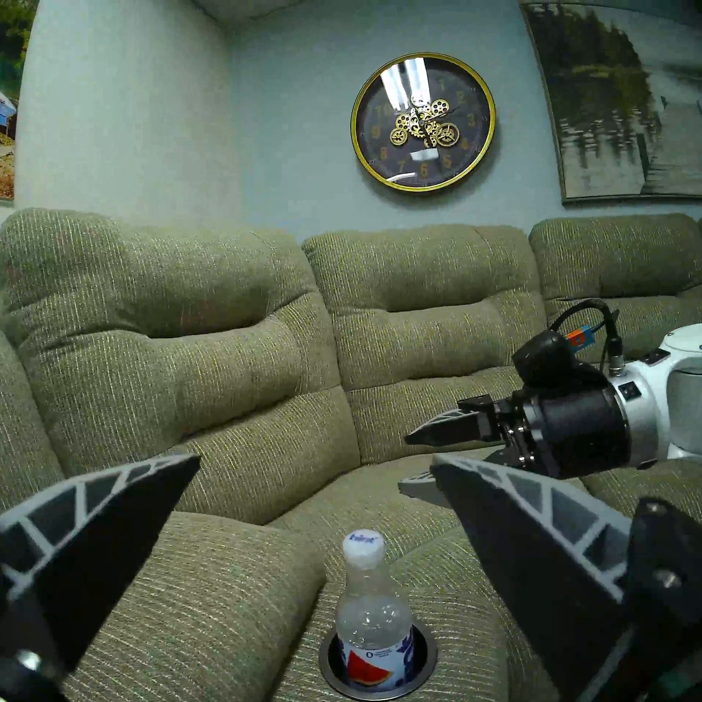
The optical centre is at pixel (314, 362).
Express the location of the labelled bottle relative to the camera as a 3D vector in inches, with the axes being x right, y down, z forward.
(2.0, 8.4, 10.9)
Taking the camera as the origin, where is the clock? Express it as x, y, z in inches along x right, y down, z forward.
(17.5, -39.1, 53.5)
